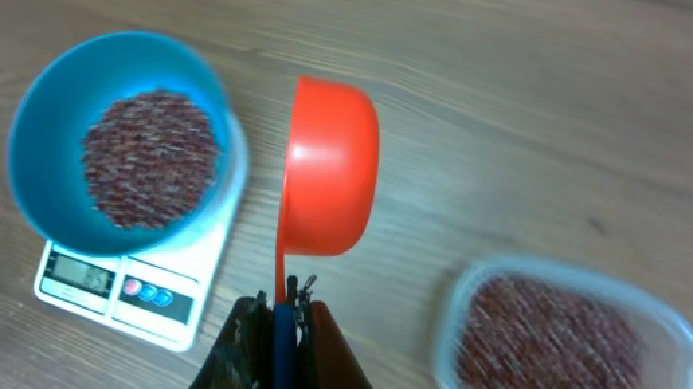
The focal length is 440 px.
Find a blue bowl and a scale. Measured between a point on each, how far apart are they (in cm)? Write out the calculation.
Blue bowl: at (121, 65), depth ≈ 35.4 cm
Scale: at (140, 293), depth ≈ 36.9 cm
Difference in the image plane ≈ 19.1 cm
Depth difference = 36.9 − 35.4 = 1.5 cm
Total distance = √(difference in the image plane² + depth difference²) = √(19.1² + 1.5²) = 19.2 cm
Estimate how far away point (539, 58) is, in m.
0.396
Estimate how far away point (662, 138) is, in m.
0.370
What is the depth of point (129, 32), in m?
0.325
